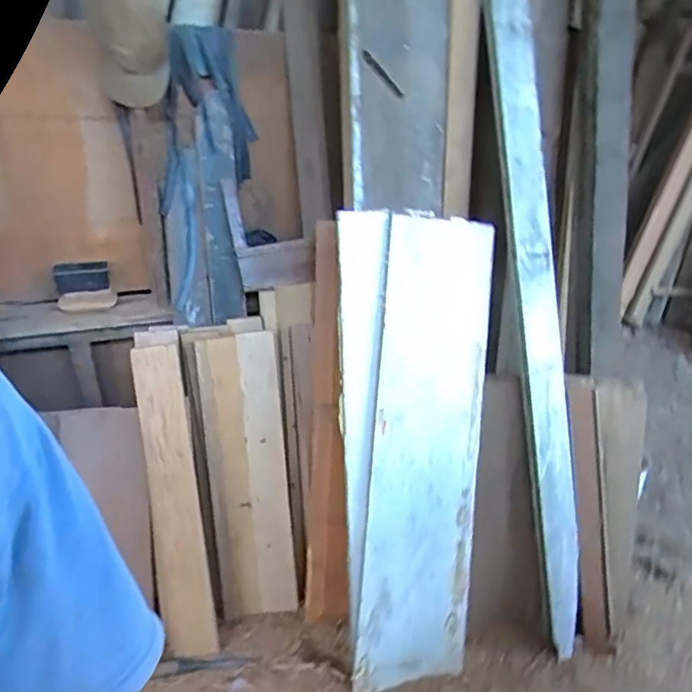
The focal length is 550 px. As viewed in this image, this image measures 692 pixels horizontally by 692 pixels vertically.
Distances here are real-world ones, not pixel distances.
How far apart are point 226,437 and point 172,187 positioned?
652 millimetres

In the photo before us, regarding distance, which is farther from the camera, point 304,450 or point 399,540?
point 304,450

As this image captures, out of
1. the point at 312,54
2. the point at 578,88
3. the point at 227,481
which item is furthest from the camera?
the point at 227,481

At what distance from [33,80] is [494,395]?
4.492ft

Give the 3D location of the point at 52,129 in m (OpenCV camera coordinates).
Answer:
(-0.699, -0.514, 1.319)

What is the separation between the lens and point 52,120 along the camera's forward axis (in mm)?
1310

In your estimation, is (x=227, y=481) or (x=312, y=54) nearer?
(x=312, y=54)

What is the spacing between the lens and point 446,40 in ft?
3.520

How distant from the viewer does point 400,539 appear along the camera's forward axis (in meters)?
1.334

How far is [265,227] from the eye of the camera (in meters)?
1.521

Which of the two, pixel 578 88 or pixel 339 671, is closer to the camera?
pixel 578 88

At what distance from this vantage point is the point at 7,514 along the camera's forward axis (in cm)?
26.3

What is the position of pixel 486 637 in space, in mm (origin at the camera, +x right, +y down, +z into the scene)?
(399, 826, 1572)

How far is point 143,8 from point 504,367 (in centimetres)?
118.7

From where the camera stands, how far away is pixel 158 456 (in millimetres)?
1345

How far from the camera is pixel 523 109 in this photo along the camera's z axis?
119.5 cm

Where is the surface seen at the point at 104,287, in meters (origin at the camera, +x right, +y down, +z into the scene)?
(-0.640, -0.155, 1.471)

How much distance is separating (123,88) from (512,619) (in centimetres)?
167.4

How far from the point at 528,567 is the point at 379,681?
0.521m

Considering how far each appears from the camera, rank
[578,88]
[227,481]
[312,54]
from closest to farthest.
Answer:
1. [578,88]
2. [312,54]
3. [227,481]

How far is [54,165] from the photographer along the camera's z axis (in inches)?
53.38

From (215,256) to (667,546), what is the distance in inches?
67.64

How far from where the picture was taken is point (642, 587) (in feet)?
5.525
